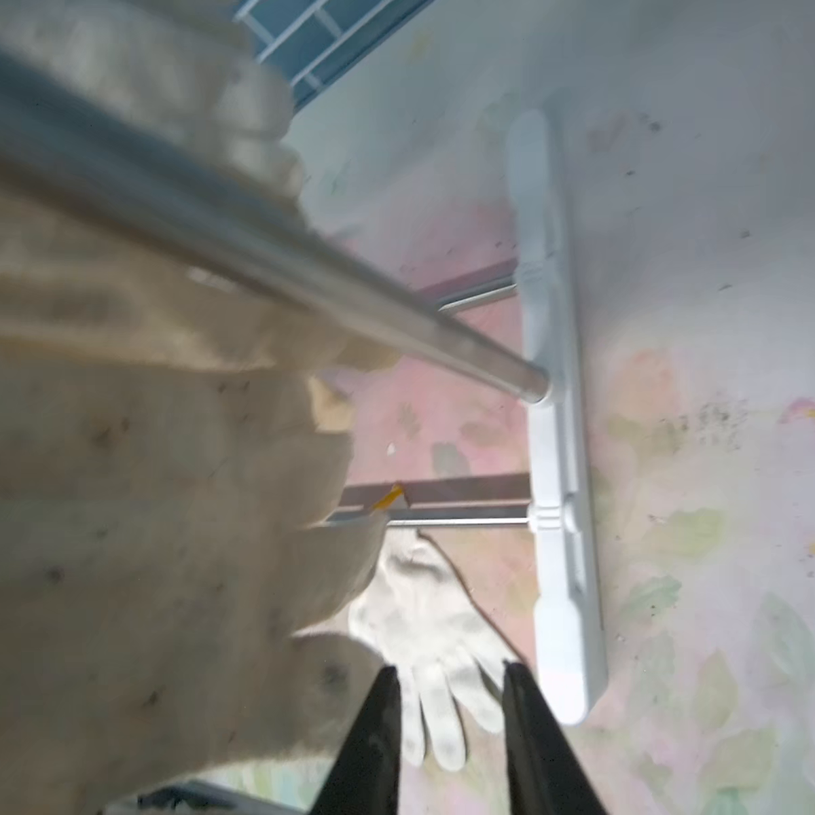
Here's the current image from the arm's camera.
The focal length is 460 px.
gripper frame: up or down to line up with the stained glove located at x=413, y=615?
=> Down.
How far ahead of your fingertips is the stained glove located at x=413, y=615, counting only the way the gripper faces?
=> 0.211 m.
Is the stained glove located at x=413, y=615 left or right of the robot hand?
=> Left.
